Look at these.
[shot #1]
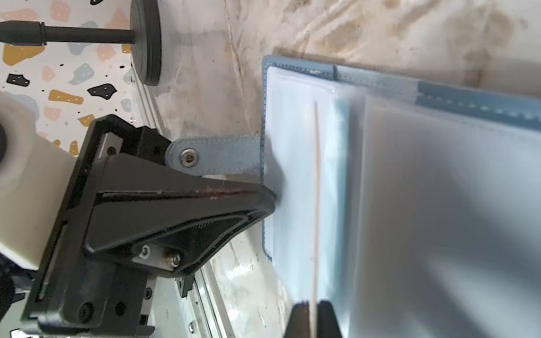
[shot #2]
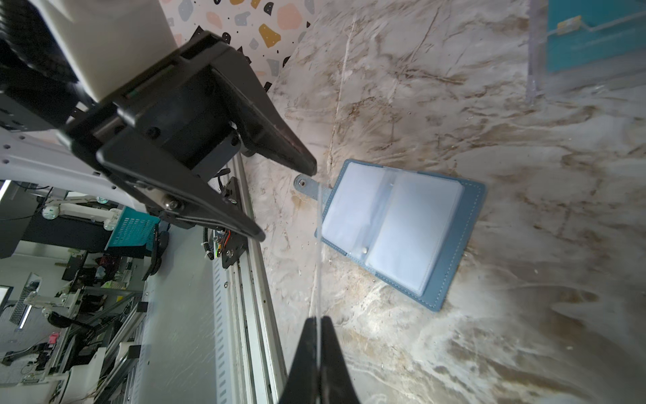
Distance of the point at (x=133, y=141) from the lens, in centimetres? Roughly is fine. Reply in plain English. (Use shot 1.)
21 centimetres.
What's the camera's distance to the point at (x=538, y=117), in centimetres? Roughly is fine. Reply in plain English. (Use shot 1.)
Roughly 6 centimetres from the viewpoint.
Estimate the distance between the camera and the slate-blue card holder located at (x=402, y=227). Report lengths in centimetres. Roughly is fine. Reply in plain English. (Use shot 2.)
The slate-blue card holder located at (x=402, y=227) sits about 21 centimetres away.
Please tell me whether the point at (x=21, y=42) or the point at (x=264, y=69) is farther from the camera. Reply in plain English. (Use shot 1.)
The point at (x=21, y=42) sits farther back.
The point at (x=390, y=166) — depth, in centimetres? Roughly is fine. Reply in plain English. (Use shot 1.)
That's 10 centimetres.
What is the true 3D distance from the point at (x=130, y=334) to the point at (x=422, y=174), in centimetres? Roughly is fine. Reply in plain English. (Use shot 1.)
Approximately 17 centimetres.
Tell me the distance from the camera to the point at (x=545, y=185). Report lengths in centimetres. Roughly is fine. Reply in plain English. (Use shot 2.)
That's 16 centimetres.
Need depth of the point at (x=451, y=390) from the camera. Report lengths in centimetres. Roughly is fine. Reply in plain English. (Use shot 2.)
Somewhere near 16 centimetres.
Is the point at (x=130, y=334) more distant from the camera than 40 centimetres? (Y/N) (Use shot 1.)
N
